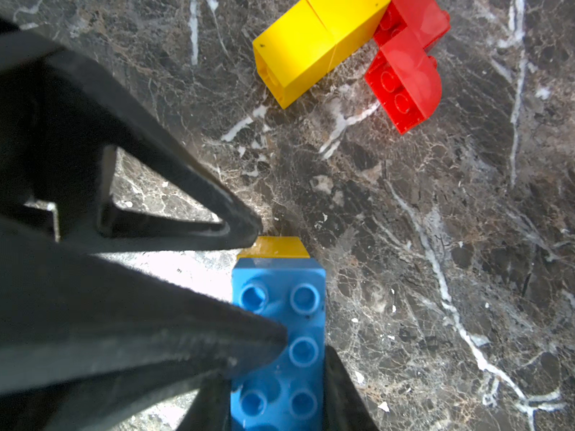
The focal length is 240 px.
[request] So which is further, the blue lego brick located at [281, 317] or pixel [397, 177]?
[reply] Pixel [397, 177], it's more distant.
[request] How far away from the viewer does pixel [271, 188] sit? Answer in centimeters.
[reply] About 17.8cm.
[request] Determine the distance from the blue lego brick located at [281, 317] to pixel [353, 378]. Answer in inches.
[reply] I'd say 5.7in.
